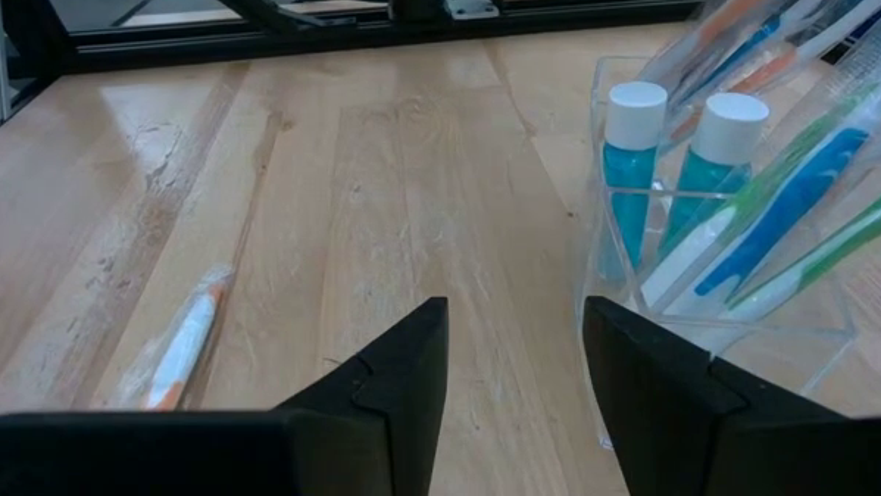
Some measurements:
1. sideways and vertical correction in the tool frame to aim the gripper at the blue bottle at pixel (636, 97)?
Right: 5.4cm / up: 4.0cm
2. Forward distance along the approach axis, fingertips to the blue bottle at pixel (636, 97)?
9.6cm
